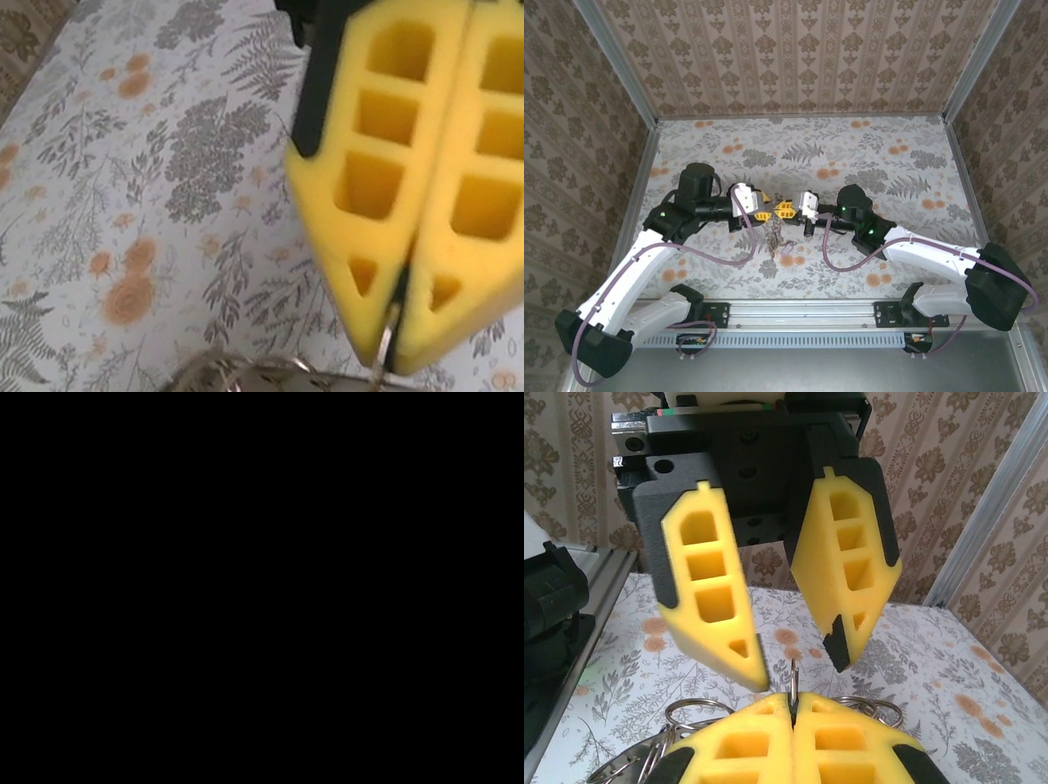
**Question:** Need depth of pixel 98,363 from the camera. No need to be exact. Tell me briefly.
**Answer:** 45 cm.

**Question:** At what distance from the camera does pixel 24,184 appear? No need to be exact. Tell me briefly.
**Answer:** The camera is 63 cm from pixel 24,184.

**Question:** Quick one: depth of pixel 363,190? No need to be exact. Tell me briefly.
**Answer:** Looks like 10 cm.

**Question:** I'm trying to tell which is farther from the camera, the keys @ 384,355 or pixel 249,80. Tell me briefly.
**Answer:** Pixel 249,80 is further.

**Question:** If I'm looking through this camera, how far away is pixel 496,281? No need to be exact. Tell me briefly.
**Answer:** Pixel 496,281 sits about 9 cm away.

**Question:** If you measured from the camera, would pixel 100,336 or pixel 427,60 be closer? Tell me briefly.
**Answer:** Looks like pixel 427,60.

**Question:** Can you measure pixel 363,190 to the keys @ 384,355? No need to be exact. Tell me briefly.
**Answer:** 3 cm

